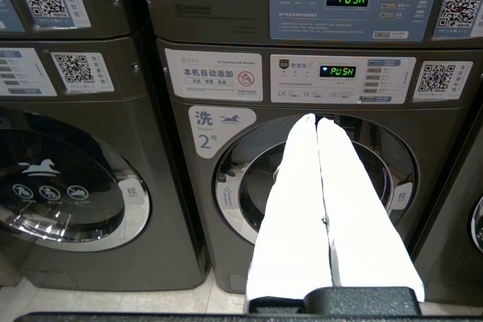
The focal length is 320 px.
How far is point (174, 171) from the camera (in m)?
0.878
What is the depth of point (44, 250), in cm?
104.3
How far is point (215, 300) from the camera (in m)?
1.216
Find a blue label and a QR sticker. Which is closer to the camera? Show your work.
Blue label: pixel (324, 8), depth ≈ 55.1 cm
QR sticker: pixel (81, 66), depth ≈ 63.6 cm
Depths: 55.1 < 63.6
Closer to the camera: blue label
